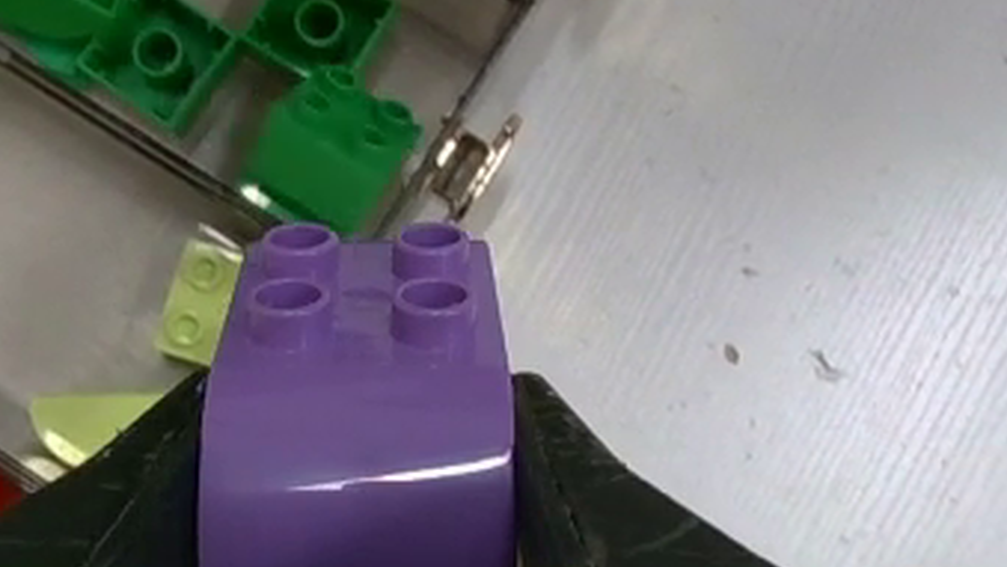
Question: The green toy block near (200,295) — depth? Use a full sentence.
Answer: Along the camera's viewing axis, the green toy block near (200,295) is 30.9 centimeters out.

